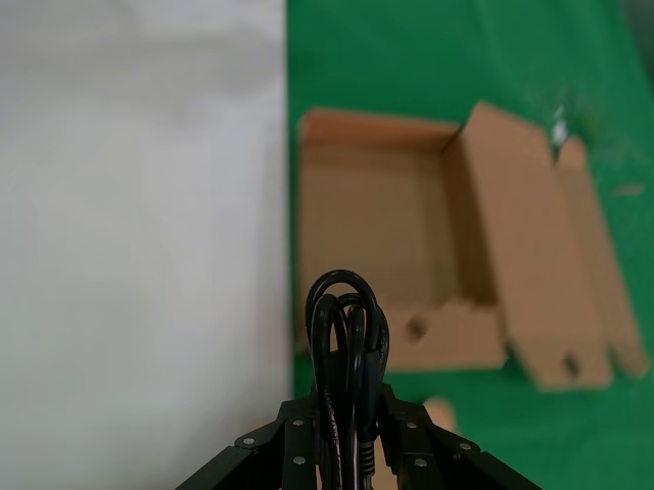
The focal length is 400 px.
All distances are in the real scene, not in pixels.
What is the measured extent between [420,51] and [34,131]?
47.1 centimetres

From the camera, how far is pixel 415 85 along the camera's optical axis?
52.7cm

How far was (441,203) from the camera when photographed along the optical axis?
18.54 inches

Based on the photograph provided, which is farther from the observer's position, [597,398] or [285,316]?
[597,398]

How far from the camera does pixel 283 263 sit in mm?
390

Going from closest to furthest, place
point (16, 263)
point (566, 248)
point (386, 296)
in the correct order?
point (16, 263), point (386, 296), point (566, 248)

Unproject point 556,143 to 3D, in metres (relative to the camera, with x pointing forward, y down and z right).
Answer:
(0.549, -0.144, 0.314)

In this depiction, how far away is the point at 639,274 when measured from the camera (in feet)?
1.650

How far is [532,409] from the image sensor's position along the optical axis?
40.7 centimetres

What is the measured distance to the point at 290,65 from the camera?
19.19 inches

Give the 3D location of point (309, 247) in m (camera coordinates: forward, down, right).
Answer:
(0.406, 0.000, -0.020)

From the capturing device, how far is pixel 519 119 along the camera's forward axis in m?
0.550

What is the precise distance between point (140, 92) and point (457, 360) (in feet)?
1.351

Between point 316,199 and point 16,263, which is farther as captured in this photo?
point 316,199

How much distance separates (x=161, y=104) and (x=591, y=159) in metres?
0.559

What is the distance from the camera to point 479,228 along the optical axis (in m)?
0.418

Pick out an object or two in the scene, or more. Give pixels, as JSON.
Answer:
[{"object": "looped cord", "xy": [347, 348]}]

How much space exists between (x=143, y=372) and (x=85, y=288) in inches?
3.43
